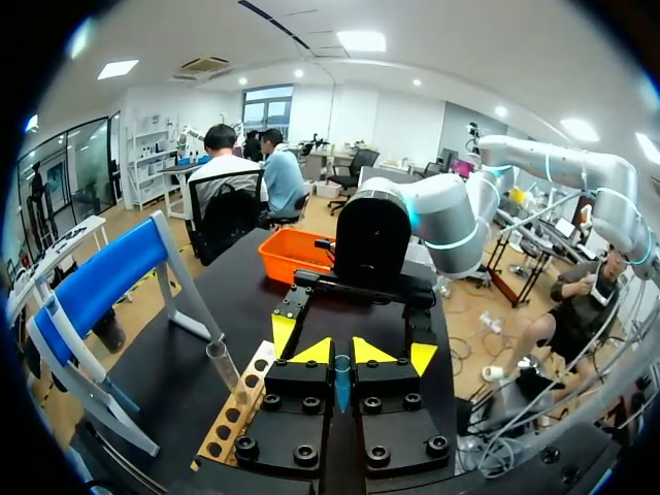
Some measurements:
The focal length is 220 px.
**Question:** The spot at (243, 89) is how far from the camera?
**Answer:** 165.8 in.

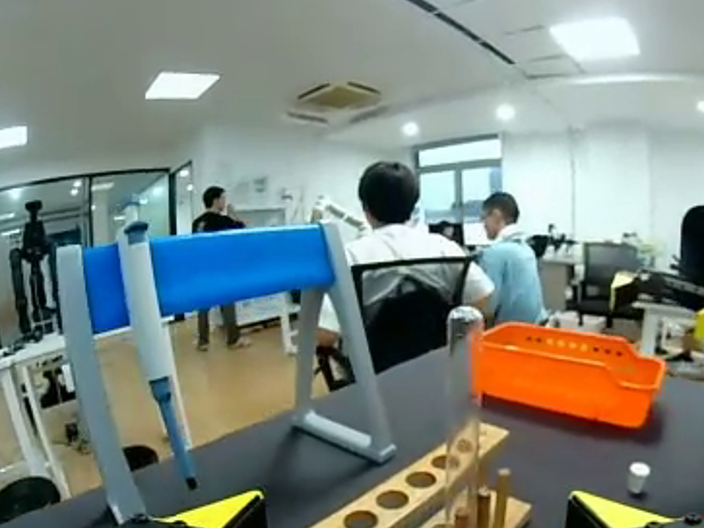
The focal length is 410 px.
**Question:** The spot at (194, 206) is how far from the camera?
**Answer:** 190.8 in.

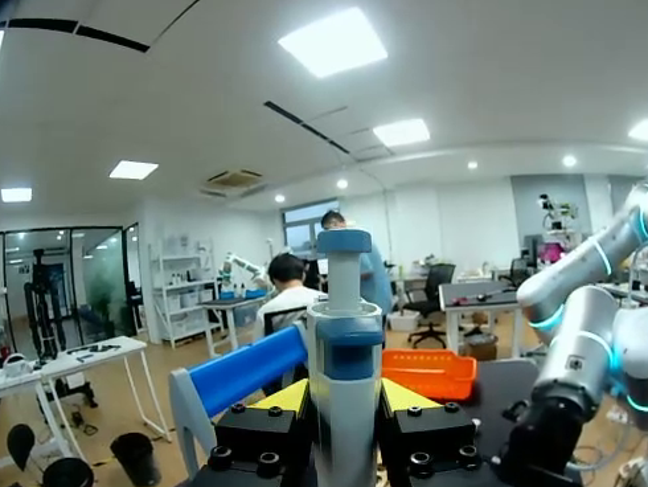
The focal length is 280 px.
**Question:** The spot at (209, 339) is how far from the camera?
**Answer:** 130.9 in.

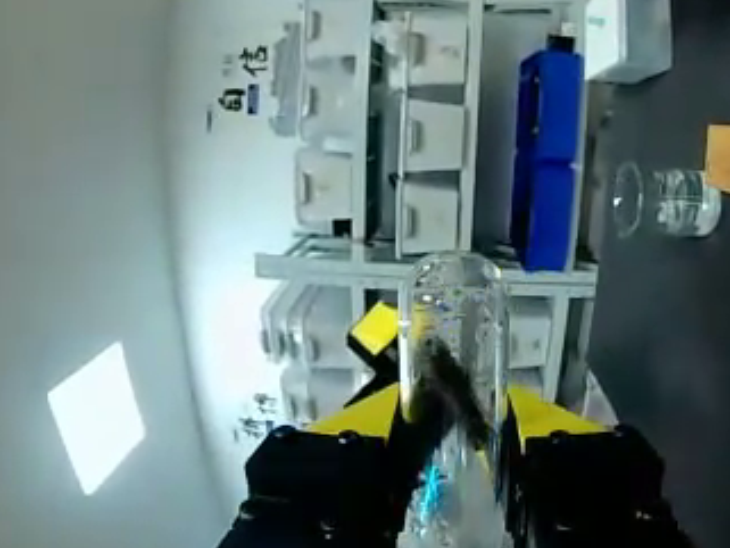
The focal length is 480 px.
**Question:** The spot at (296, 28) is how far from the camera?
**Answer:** 86.8 in.

